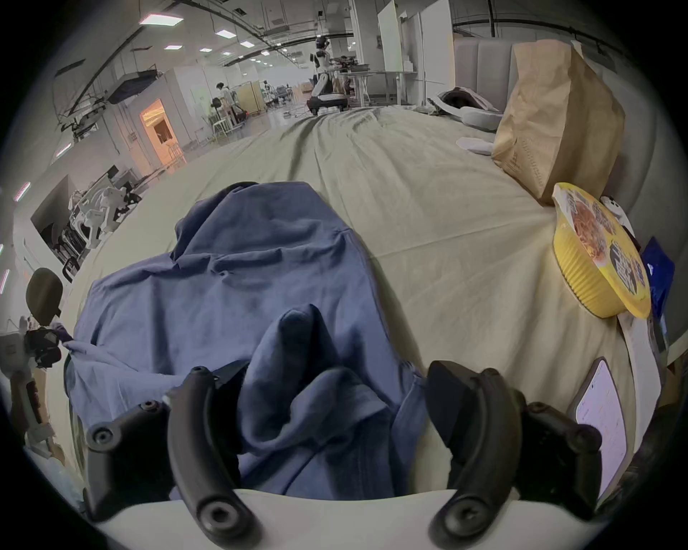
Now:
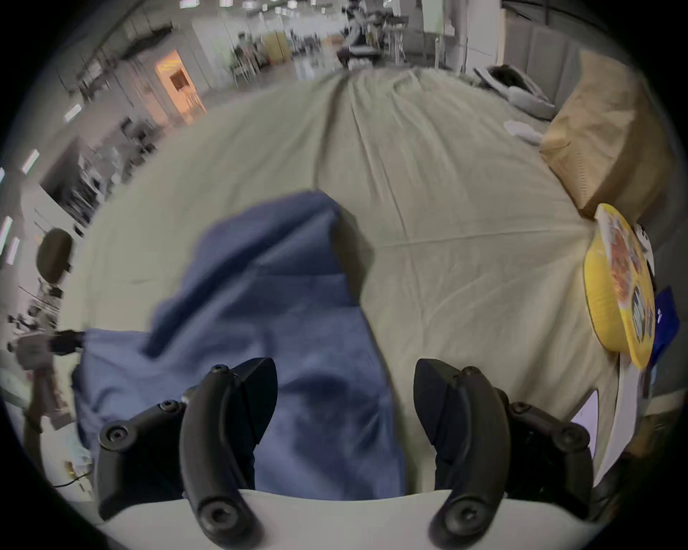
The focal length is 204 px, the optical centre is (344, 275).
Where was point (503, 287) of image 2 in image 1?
[467, 283]
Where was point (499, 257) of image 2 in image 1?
[458, 257]
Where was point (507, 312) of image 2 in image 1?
[475, 304]
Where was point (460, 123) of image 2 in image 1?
[414, 149]
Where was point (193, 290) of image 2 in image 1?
moved
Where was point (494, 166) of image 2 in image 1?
[446, 181]
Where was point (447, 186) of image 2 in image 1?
[401, 205]
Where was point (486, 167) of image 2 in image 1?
[439, 182]
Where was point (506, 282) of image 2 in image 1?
[469, 277]
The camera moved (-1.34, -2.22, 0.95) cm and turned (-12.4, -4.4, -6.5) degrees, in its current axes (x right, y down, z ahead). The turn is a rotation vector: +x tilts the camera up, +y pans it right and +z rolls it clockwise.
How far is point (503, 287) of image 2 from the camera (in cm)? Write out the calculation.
Same point in image 1: (467, 283)
Lens distortion: too large to triangulate
Depth by eye: about 12.7 cm
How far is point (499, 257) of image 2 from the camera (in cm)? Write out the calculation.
Same point in image 1: (458, 257)
Lens distortion: too large to triangulate
Depth by eye: about 13.7 cm
